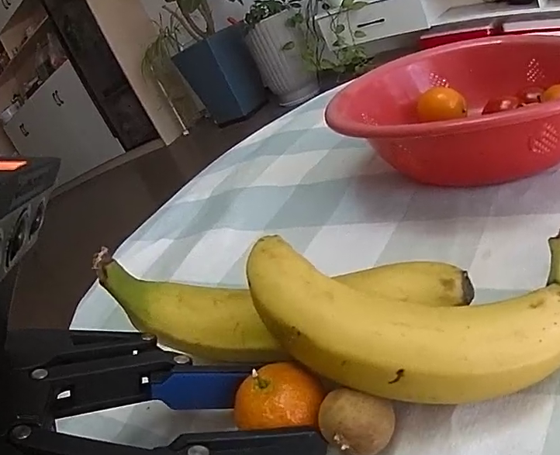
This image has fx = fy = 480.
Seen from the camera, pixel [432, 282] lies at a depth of 17 centimeters.
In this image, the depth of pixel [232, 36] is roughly 250 centimeters.
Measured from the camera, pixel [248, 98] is 267 centimeters away.
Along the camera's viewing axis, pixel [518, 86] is 33 centimeters out.
